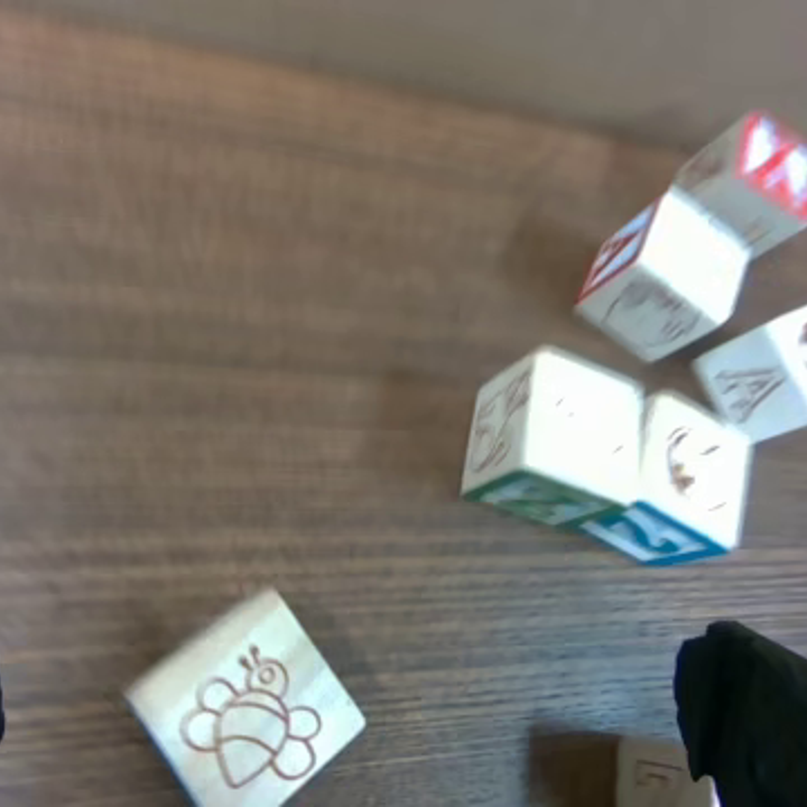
Q1. Which direction, right or left as seen in the image, should the plain engraved cube at pixel (666, 270) be nudged to get it closer to the drawn bee at pixel (243, 727)?
A1. Left

Q2. After rotating the image a quarter turn to the left, would the drawn bee at pixel (243, 727) sit below or above the pale cube at pixel (756, 171)?
A2. Below

Q3. Which direction in the camera image, right or left, would you advise sending the gripper so it ends up farther from the plain engraved cube at pixel (666, 270)?
A3. Left

Q4. Which way should the pale cube at pixel (756, 171) slide to reach the nearer side edge of the photo, right or left?
A4. Right

